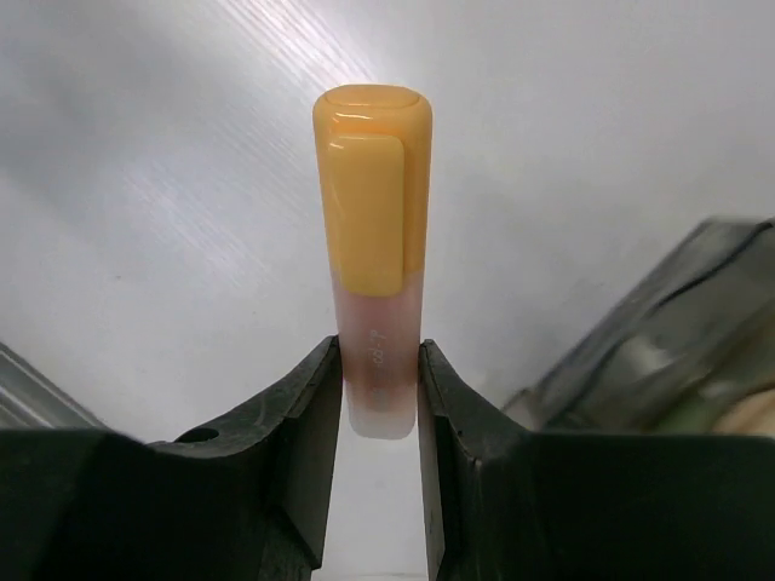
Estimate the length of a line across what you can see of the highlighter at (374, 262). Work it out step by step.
Actual span ≈ 2.3 cm
Edge pixels: (329, 262), (424, 262)
Span in pixels = 424 − 329 = 95 px
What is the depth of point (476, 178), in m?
0.296
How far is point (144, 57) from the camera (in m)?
0.291
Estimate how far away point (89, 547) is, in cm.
3.3
